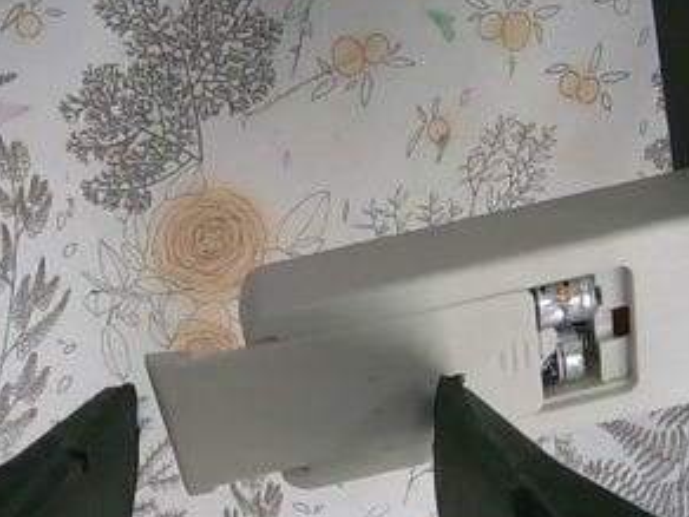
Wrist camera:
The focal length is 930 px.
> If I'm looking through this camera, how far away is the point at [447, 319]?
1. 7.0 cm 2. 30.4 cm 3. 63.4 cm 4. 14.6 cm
4
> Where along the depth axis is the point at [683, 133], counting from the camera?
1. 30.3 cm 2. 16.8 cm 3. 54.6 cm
2
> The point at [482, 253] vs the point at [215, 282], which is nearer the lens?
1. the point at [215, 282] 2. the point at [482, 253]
2
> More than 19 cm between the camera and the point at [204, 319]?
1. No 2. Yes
2
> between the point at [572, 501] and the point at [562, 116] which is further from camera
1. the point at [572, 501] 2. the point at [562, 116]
2
